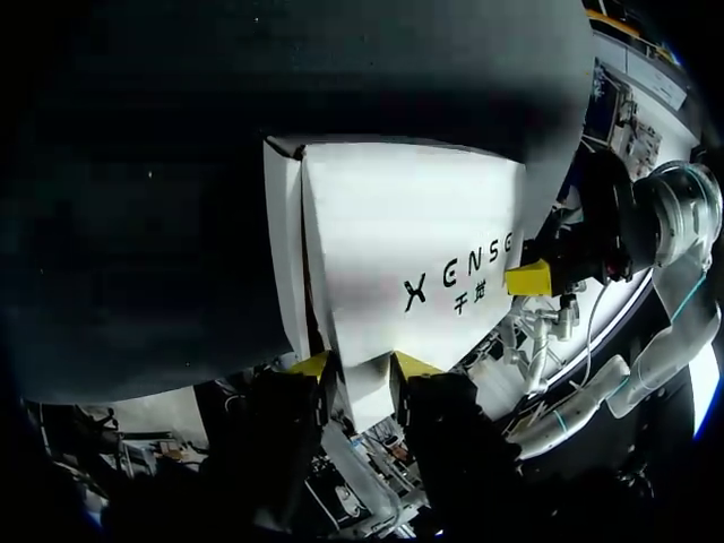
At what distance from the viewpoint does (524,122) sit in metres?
0.19

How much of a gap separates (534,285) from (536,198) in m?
0.33

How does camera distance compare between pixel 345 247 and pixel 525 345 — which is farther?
pixel 525 345

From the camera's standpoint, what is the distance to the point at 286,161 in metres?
0.07

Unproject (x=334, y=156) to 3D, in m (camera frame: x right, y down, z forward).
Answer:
(-0.009, -0.035, 0.071)

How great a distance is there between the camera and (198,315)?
12.5 cm

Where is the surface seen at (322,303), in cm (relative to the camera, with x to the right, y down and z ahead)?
(-1.6, 1.5, 9.1)

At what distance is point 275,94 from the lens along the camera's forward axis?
79mm

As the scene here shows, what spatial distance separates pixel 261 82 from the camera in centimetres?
7.1

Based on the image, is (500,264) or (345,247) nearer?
(345,247)

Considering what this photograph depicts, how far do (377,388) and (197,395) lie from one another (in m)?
1.47

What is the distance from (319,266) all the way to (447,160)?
0.08 m

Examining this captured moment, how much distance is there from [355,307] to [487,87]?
0.19m

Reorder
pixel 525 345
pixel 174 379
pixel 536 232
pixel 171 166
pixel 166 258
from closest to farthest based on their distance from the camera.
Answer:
pixel 171 166, pixel 166 258, pixel 174 379, pixel 536 232, pixel 525 345

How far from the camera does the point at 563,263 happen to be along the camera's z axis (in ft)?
0.43

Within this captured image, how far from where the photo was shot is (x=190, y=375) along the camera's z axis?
5.93 inches

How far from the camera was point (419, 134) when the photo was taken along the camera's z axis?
5.28 inches

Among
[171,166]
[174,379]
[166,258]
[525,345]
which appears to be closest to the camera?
[171,166]

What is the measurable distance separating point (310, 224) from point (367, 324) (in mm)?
47

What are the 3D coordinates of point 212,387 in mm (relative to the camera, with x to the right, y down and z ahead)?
(-874, 701, 1043)

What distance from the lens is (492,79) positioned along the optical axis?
0.422ft

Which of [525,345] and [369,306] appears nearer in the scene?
[369,306]

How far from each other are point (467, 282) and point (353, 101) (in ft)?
0.39
